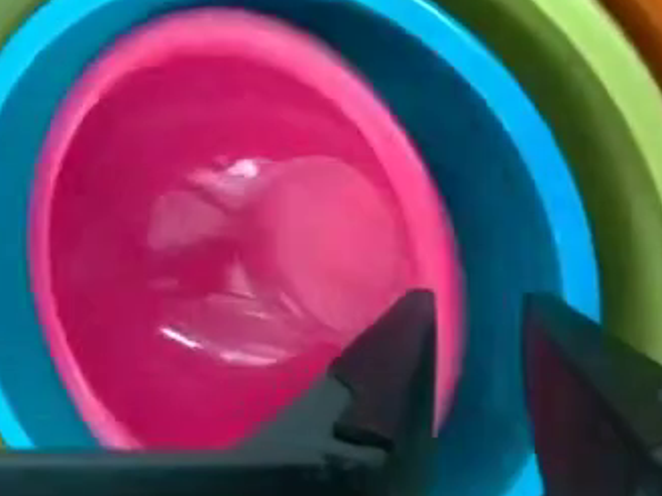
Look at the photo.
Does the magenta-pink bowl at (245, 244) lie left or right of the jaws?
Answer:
left
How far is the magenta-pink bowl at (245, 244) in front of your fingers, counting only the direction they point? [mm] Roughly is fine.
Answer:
46 mm
